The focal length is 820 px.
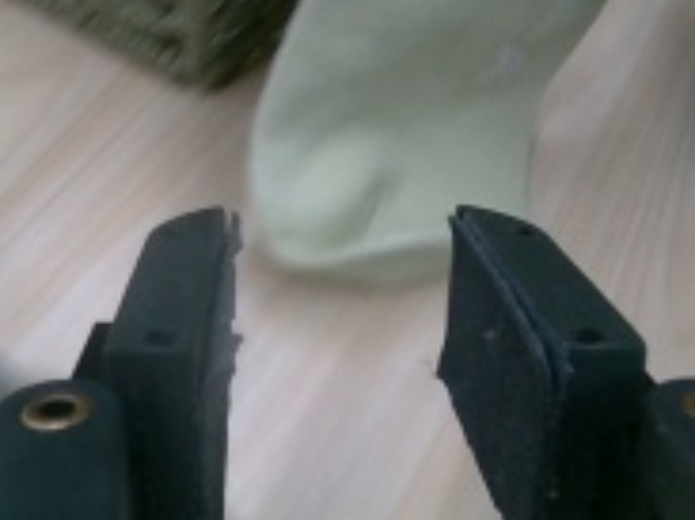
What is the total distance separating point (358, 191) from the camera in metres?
0.184

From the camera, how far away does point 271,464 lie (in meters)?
0.161

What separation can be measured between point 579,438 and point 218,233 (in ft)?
0.148

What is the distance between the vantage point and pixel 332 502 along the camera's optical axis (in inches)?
6.24

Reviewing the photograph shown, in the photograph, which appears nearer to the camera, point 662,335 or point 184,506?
point 184,506

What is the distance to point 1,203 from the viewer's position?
0.597 ft

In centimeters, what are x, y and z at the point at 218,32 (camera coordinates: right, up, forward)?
(-3.3, 5.7, 20.2)

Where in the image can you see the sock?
(446, 55)

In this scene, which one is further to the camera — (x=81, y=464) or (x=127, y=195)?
(x=127, y=195)

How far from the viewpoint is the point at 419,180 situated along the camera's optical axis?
19.1 cm

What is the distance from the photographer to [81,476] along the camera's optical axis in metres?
0.060

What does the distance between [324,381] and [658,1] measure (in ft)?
0.594

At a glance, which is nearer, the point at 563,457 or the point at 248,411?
the point at 563,457

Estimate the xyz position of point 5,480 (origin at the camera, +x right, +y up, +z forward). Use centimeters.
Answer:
(-2.6, -1.7, 6.0)

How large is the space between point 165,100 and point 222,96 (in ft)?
0.050

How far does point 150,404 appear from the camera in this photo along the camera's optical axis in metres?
0.072

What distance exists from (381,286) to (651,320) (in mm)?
63

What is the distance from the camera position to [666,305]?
0.661 feet
